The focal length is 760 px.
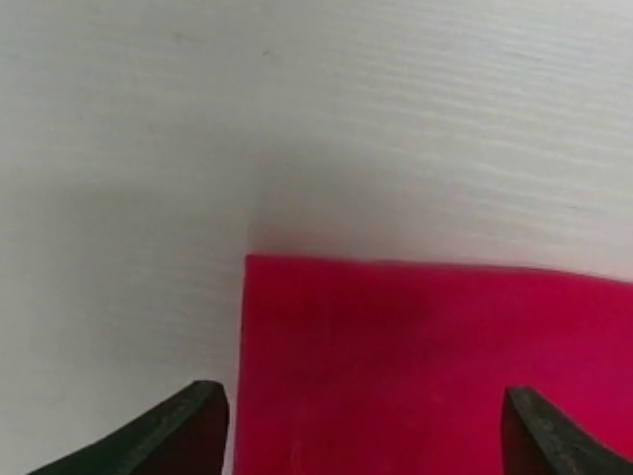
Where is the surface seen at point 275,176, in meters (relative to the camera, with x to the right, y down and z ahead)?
(-0.009, -0.014, 0.180)

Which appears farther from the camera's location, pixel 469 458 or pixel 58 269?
pixel 469 458

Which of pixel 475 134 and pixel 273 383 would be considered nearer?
pixel 475 134

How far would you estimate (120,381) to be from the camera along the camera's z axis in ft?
0.68

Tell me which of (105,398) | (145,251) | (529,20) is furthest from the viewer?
(105,398)

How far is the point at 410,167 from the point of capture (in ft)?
0.58

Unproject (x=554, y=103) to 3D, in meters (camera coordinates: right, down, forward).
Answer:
(0.054, -0.030, 0.171)

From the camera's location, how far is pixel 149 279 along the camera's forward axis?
0.633 ft

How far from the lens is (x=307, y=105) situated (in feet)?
0.56

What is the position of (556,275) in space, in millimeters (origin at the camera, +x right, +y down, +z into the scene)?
(62, 10, 191)

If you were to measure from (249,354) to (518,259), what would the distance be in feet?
0.24

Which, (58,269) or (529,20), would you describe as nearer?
(529,20)

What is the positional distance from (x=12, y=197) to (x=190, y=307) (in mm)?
48

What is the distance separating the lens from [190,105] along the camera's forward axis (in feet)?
0.57

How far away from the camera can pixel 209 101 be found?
0.564 ft

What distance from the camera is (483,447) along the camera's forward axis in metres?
0.21

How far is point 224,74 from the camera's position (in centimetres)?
16.9

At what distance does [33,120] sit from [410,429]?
0.12 metres

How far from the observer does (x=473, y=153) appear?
0.18m

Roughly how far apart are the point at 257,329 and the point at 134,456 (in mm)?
95

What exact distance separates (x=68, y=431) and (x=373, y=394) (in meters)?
0.09

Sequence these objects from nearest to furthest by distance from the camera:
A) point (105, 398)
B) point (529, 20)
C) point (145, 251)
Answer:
point (529, 20)
point (145, 251)
point (105, 398)

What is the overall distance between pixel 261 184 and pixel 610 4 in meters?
0.09
